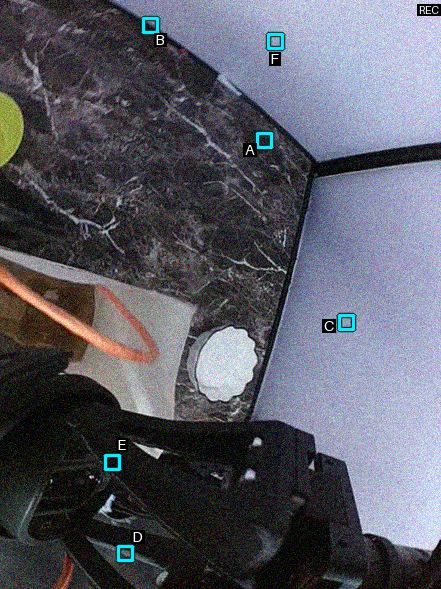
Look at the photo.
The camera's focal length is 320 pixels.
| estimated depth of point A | 61.2 centimeters |
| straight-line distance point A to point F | 22.0 centimeters |
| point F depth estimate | 43.2 centimeters |
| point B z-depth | 42.6 centimeters |
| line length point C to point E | 60.8 centimeters |
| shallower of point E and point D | point E |
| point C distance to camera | 61.3 centimeters |
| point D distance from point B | 68.6 centimeters |
